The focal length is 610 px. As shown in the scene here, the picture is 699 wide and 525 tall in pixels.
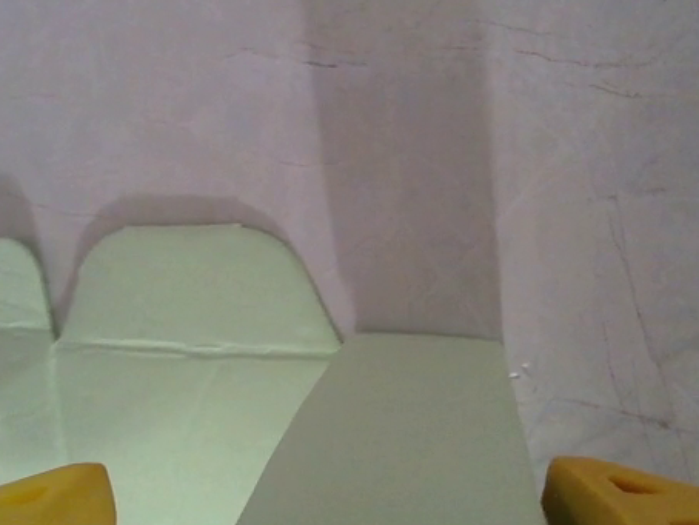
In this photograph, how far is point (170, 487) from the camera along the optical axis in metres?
0.194

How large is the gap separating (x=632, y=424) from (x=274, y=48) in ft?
0.441

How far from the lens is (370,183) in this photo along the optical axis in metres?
0.162

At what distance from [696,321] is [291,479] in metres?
0.110

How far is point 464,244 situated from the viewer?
6.24 inches

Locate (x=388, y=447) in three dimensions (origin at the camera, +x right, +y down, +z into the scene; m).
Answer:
(0.006, 0.030, 0.099)

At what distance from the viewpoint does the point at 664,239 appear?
0.481ft

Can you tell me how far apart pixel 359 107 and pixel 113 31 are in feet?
0.257

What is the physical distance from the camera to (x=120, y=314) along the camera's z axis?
7.42 inches

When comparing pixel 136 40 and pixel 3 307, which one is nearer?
pixel 136 40

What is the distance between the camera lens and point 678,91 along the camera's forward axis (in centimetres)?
14.1

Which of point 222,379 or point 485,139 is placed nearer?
point 485,139

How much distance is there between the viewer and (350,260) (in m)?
0.167

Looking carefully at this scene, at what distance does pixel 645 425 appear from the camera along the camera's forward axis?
0.154m

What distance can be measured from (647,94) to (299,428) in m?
0.110

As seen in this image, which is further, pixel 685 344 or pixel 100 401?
pixel 100 401

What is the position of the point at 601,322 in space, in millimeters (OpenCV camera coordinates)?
(62, 15, 153)
